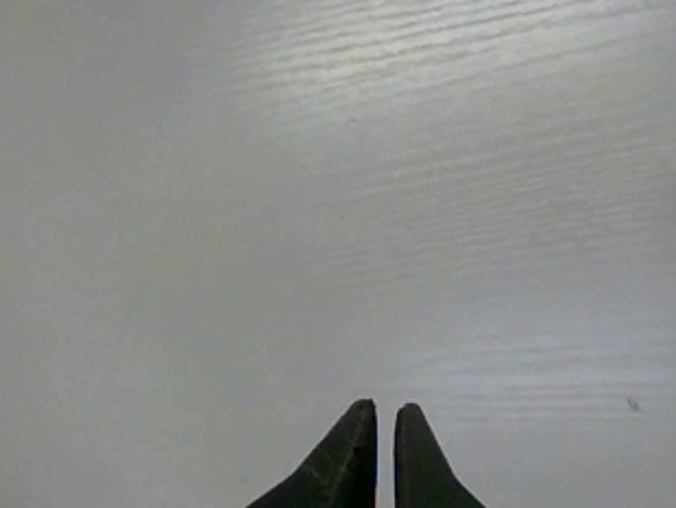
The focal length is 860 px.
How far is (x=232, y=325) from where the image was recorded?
1.126ft

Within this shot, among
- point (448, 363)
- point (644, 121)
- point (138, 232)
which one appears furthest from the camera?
point (138, 232)

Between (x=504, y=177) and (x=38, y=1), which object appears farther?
(x=38, y=1)

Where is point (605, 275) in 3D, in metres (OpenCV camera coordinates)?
(0.085, 0.007, 0.265)

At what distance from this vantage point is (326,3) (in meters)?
0.279

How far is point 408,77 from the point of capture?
0.274m

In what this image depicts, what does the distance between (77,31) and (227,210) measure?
86 mm

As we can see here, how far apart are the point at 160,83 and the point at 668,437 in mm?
217

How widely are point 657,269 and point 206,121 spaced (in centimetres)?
16.5

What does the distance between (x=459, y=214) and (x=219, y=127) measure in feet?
0.308

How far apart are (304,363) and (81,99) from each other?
5.18 inches

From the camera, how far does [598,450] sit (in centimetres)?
28.6

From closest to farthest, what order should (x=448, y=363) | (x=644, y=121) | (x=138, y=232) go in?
(x=644, y=121) < (x=448, y=363) < (x=138, y=232)

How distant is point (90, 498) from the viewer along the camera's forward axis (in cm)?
42.5

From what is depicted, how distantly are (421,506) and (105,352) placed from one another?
0.309 metres

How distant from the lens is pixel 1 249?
1.284 ft

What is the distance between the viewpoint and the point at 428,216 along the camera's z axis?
287mm

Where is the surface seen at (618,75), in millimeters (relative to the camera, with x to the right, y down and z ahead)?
(81, -51, 244)

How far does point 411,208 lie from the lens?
0.289 meters

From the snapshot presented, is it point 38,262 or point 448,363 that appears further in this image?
point 38,262

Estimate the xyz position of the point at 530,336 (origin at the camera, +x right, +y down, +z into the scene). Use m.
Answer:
(0.065, 0.028, 0.284)

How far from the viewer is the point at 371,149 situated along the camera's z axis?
289mm

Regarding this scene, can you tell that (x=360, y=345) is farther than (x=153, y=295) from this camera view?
No
